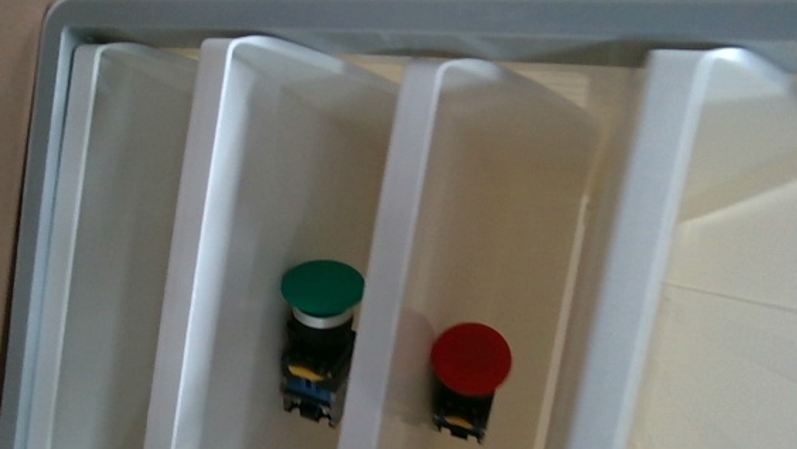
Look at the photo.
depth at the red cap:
10.5 inches
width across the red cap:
1.4 inches
